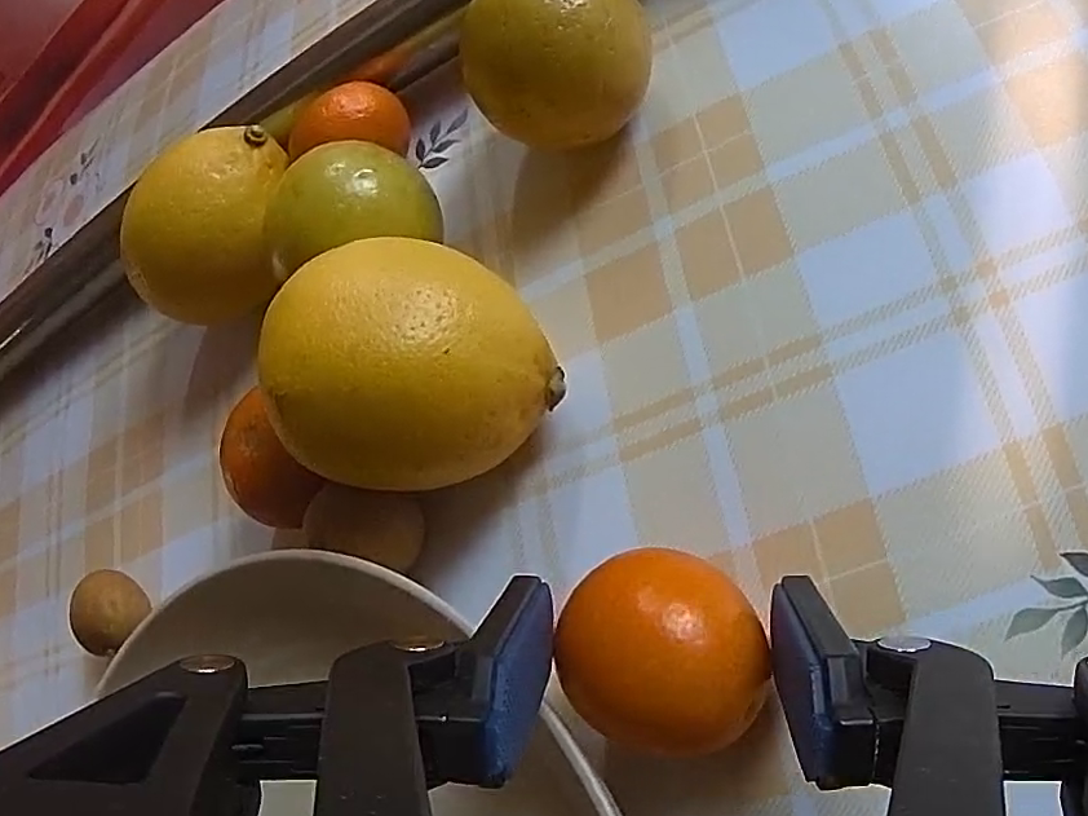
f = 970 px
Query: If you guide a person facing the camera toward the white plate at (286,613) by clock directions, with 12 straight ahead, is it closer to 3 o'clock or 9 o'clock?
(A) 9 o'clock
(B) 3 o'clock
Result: B
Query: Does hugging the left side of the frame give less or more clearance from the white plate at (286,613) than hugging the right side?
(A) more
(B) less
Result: B
